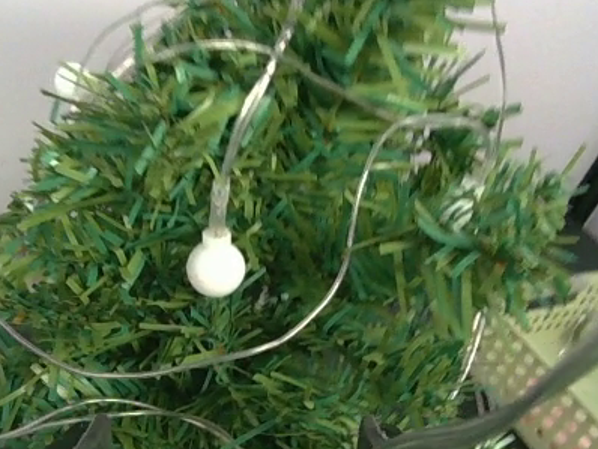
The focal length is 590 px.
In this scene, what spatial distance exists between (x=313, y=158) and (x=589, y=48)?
749 mm

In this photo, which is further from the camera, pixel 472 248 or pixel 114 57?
pixel 114 57

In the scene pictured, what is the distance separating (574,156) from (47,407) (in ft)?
2.954

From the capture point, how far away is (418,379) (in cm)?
15.2

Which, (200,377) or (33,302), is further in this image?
(200,377)

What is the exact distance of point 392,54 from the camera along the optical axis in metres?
0.141

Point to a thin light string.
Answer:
(278,343)

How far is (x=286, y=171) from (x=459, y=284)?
5.4cm

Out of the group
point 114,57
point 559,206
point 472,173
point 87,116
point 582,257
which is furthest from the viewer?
point 582,257

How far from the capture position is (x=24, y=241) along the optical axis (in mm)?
145

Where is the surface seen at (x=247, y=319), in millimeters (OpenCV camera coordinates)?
(-16, 29, 178)

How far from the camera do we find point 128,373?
15.9 centimetres

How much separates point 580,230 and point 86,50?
2.480 ft

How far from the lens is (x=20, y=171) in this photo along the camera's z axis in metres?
0.587

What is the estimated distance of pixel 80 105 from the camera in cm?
13.0

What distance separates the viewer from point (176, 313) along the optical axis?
0.541 ft

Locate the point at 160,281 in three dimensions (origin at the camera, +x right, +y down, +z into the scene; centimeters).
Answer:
(-3.9, 1.6, 16.1)

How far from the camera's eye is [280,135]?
15.6cm
